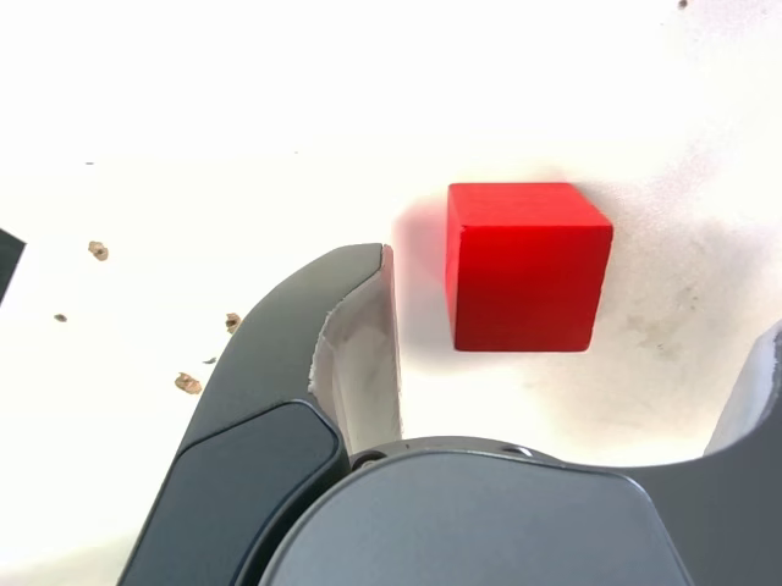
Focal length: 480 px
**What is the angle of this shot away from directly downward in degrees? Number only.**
28

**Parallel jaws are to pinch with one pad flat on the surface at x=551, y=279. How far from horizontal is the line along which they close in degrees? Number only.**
90

